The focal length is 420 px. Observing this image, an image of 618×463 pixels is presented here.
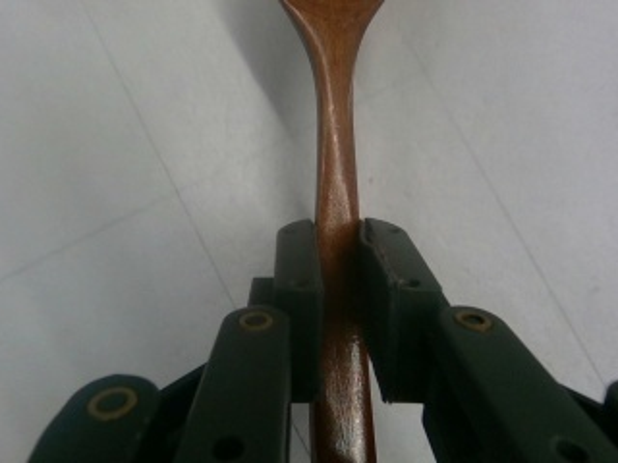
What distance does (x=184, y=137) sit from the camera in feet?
0.451

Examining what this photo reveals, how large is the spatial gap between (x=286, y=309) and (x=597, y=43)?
0.498ft

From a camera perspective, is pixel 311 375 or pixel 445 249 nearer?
pixel 311 375

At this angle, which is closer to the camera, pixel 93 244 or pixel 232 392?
pixel 232 392

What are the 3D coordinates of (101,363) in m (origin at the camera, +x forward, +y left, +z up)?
(0.130, 0.065, -0.042)

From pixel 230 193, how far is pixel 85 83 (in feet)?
0.200

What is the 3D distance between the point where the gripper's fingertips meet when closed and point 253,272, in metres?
0.034

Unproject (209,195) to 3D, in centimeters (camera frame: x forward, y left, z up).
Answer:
(13.6, 3.2, 1.2)

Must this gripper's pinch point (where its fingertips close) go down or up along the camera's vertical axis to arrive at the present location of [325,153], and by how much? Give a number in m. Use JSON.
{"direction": "up", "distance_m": 0.025}

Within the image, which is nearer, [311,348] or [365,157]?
[311,348]

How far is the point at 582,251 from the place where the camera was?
0.464 feet

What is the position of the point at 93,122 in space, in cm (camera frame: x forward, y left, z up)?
(13.6, 7.1, 3.6)

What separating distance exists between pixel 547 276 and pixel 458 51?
82mm

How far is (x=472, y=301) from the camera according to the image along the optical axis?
0.138 metres

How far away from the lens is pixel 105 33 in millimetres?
139

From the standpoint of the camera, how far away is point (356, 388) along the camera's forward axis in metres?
0.088

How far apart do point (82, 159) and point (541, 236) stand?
0.154 m

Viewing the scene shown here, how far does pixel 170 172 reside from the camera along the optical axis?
0.136 metres

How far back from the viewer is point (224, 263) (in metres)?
0.135

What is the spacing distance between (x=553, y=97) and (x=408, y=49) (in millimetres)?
53

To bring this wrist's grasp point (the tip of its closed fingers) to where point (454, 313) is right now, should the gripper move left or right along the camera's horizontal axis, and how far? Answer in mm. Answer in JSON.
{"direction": "right", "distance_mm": 18}

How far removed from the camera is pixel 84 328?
0.429 ft

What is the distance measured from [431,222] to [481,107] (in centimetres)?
4.4

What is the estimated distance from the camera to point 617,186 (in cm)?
14.4

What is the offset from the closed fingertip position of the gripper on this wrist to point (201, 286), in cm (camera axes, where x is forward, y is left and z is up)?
(2.1, 4.1, -1.1)
